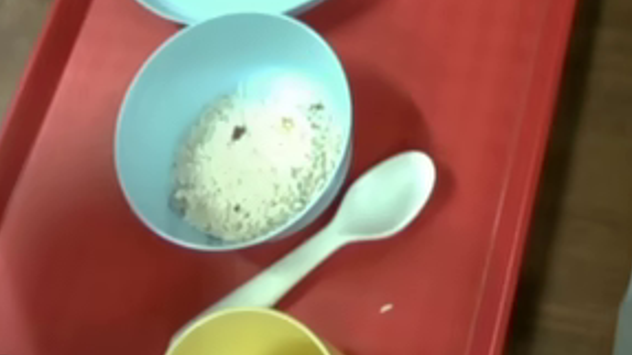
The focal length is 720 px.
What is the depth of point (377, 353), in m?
0.331
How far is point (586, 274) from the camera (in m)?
0.323
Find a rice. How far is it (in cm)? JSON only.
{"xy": [260, 146], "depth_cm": 36.4}
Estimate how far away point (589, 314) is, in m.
0.317
